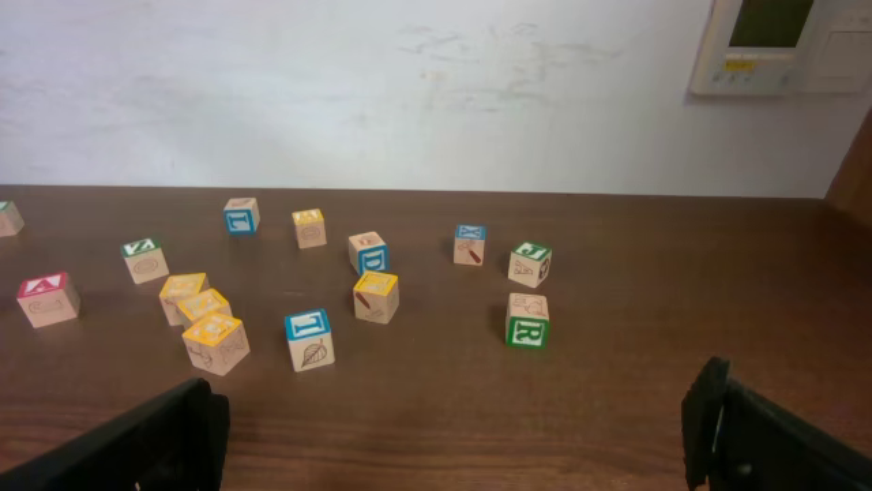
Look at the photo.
forward end effector travel left to the cube at (307,326) - 19.7 centimetres
the cube at (307,326) lateral offset from the jaws - left: 9.3 centimetres
